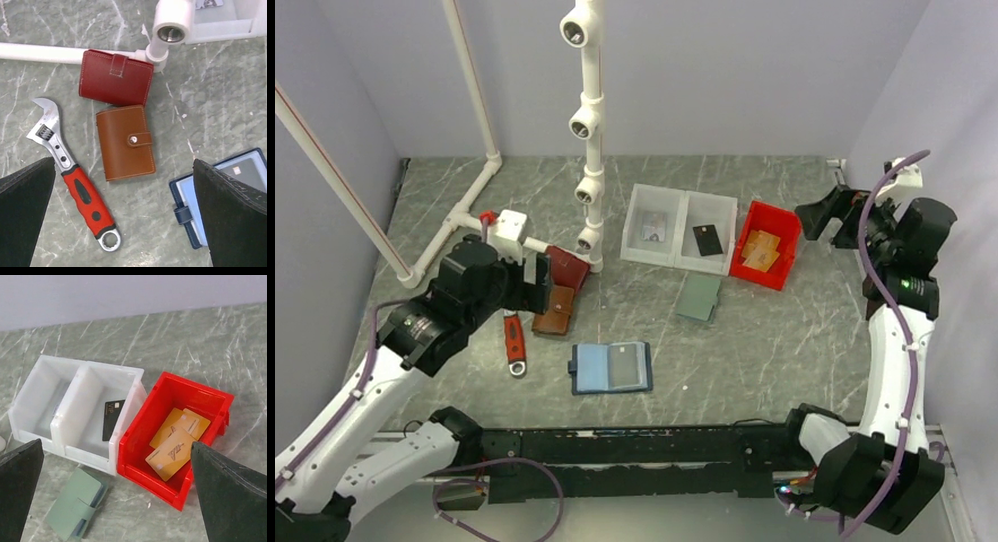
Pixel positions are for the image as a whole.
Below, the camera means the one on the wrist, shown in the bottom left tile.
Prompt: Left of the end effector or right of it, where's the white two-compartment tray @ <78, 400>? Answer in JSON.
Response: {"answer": "left"}

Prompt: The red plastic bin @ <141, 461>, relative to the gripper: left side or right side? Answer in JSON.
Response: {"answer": "right"}

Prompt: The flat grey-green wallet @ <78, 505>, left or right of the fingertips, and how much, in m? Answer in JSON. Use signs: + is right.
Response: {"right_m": -0.073}

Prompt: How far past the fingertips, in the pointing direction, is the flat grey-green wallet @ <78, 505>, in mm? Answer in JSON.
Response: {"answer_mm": 70}

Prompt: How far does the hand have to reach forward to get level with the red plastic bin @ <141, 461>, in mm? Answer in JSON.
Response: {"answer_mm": 141}

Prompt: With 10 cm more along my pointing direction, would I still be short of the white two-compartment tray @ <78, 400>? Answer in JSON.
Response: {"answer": true}

